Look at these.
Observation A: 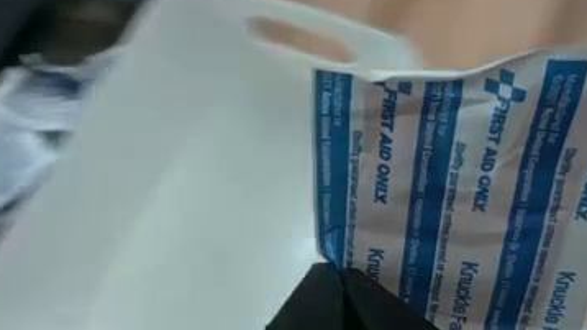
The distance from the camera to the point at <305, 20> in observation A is 24.8 cm.
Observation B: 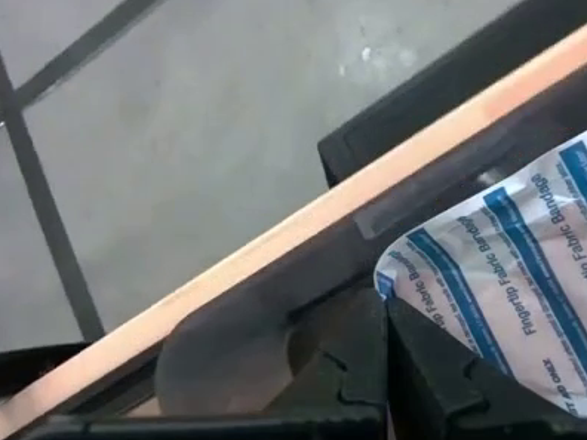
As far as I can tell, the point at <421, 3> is 107.8 cm from the camera.
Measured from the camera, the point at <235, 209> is 117.9 cm away.
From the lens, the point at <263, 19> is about 123.4 cm away.
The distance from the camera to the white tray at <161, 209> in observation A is 30.6 cm.
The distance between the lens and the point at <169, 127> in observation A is 30.3 cm.
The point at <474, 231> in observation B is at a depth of 10.5 cm.
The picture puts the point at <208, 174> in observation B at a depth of 122.4 cm.
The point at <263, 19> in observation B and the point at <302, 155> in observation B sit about 37.9 cm from each other.
